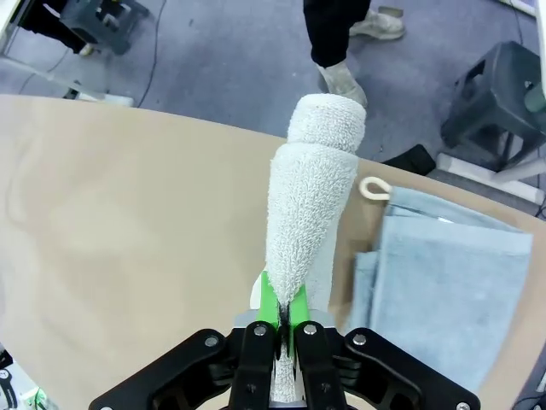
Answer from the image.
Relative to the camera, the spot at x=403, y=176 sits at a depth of 12 in.
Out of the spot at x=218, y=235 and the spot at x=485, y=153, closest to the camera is the spot at x=218, y=235.
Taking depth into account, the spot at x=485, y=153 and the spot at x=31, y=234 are 53 in apart.
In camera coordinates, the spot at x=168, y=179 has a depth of 14 in.
